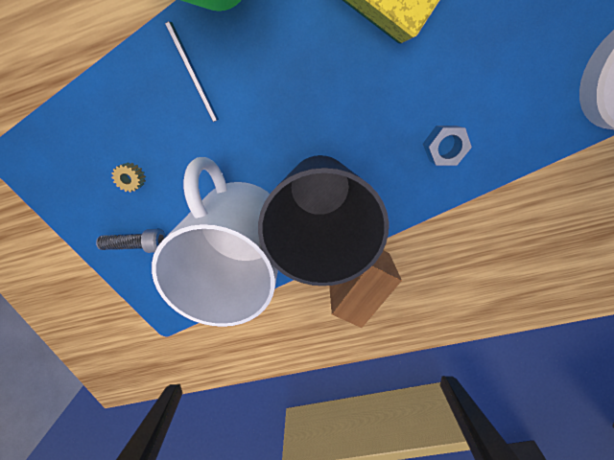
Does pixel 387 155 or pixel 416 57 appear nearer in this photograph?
pixel 416 57

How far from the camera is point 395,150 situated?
27.7 centimetres

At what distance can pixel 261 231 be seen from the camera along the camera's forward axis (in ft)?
0.661

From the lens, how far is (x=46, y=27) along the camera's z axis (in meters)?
0.240

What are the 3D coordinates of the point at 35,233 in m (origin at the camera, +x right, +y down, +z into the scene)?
(-0.296, 0.004, 0.323)

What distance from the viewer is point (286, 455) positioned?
53.95 inches

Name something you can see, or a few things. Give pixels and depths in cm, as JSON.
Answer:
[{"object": "block", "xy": [365, 291], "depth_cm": 28.5}, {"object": "bolt", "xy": [132, 241], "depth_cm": 30.3}, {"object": "gear", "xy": [124, 178], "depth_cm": 28.7}, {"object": "nut", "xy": [456, 149], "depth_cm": 26.8}, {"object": "cup", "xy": [322, 223], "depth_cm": 28.7}, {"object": "mug", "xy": [216, 259], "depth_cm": 31.2}]

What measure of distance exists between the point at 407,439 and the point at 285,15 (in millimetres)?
1580

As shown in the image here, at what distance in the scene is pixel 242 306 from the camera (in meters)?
0.257

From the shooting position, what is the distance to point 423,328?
0.372m

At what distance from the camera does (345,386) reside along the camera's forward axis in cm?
150.0

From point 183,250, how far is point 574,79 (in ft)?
1.205

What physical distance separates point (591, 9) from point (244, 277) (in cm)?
36.4

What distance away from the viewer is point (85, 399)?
5.182 feet

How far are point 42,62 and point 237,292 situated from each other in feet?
0.844

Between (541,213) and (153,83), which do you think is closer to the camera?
(153,83)

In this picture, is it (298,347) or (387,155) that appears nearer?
(387,155)

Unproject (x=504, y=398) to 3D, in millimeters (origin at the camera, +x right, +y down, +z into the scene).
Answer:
(1011, 863, 1517)
